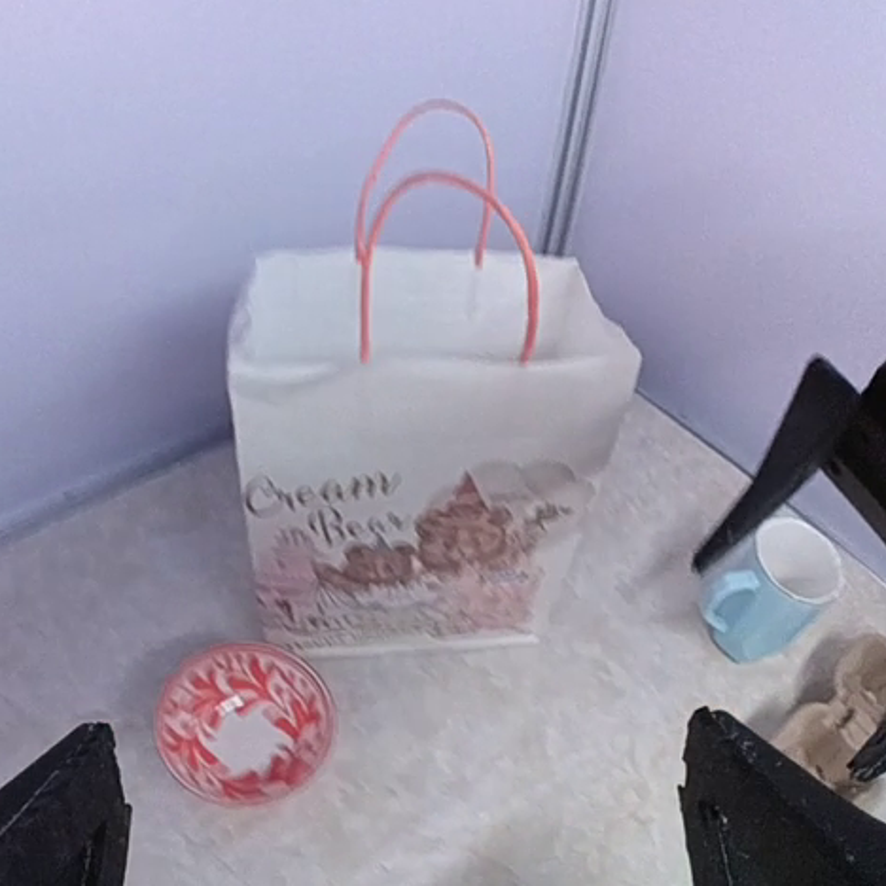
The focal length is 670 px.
Query: Is the cup inside a full-height crop that spans from the image's right edge to the gripper?
Result: yes
Query: If someone crossed the cup over to the gripper's opposite side, would it move right or left as seen by the camera?
Result: left
